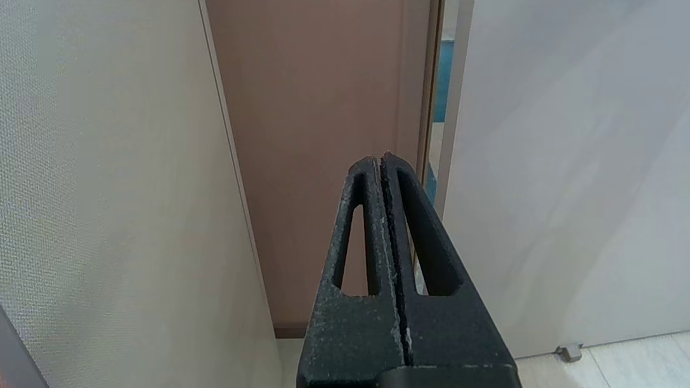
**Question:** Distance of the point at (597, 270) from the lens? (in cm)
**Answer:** 71.5cm

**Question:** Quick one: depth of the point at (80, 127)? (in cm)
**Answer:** 23.1cm

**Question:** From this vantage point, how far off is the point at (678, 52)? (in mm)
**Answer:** 484mm

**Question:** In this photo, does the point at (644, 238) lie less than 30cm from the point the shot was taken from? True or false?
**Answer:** false

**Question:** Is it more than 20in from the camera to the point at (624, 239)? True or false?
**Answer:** true

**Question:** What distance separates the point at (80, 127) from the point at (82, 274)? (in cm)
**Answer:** 8.3cm

